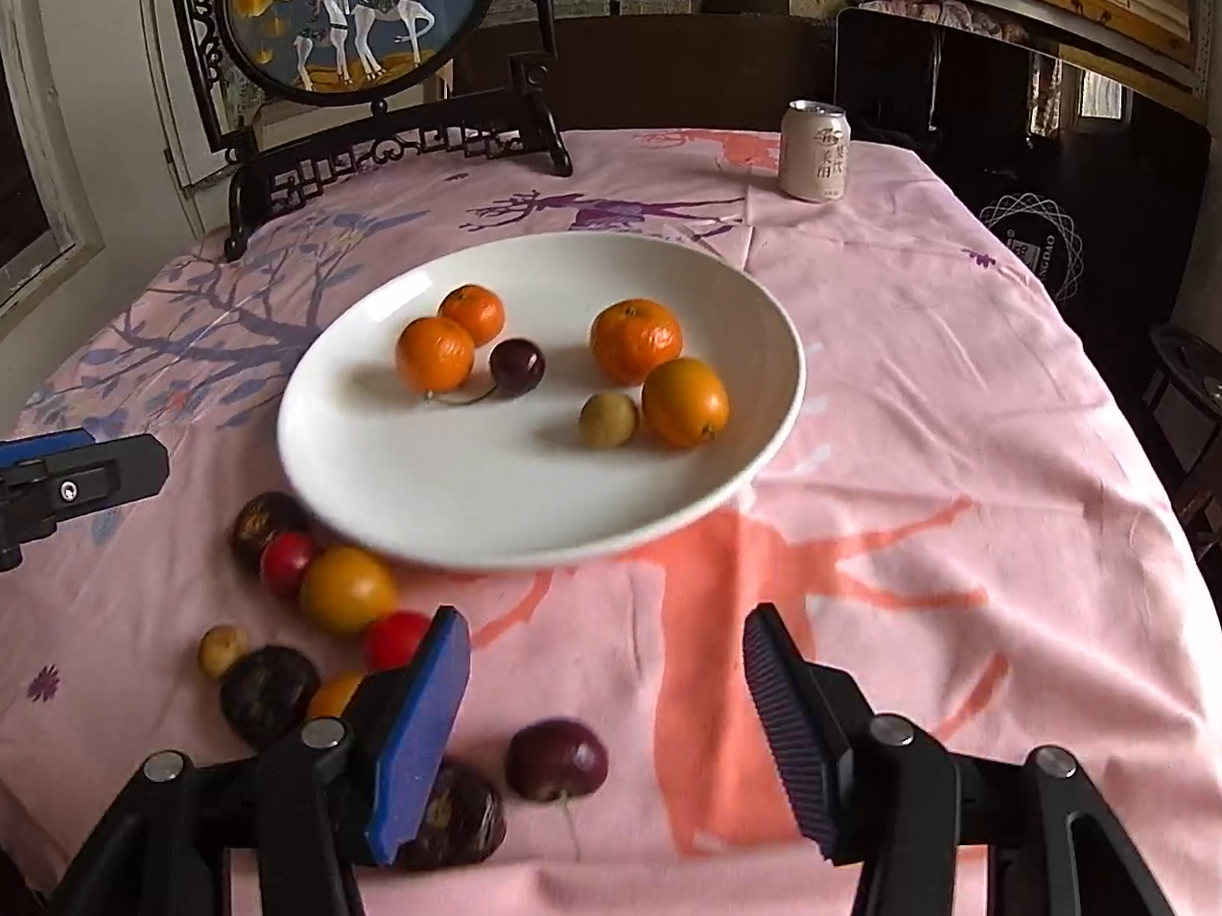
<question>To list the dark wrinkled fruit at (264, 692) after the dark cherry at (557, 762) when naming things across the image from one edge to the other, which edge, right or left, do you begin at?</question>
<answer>right</answer>
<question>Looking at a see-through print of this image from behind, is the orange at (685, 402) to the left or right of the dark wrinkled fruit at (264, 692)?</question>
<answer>left</answer>
